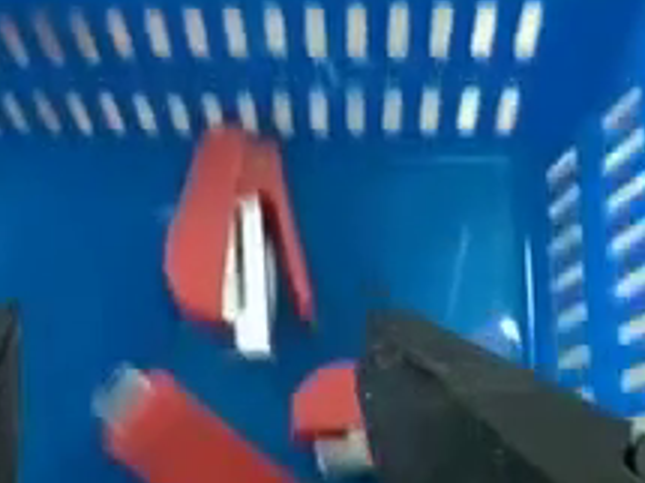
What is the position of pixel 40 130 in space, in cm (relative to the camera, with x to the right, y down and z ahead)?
(-6.0, -2.4, 20.1)

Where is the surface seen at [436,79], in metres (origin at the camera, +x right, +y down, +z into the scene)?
(0.019, -0.029, 0.183)

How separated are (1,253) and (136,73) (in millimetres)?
50

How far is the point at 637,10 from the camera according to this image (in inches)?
6.35

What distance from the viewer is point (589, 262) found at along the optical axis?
0.176 meters

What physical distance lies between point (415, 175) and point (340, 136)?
0.017m

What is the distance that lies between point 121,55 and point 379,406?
9.8 centimetres

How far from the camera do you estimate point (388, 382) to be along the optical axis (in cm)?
10.2

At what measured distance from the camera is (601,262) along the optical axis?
6.79 inches

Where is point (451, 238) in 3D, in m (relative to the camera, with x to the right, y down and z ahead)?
(0.023, -0.001, 0.197)

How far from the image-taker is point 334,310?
0.634ft

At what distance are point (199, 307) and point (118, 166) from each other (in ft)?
0.138

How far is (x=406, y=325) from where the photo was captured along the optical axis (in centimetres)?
10.3

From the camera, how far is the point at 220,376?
0.189 metres

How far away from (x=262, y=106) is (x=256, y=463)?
0.221ft

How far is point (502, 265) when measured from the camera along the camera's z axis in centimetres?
19.5

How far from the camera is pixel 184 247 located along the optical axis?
18.4 cm

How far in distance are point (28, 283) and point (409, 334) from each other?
4.65 inches
